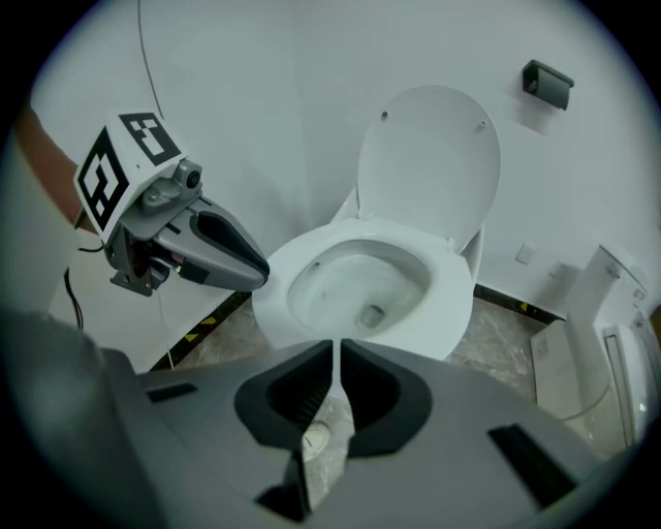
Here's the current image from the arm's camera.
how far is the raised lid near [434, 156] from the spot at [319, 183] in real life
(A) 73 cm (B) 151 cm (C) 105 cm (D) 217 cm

A

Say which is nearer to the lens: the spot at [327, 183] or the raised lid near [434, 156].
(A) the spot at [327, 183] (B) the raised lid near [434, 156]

B

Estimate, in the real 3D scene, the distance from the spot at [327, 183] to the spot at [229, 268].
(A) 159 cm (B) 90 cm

B

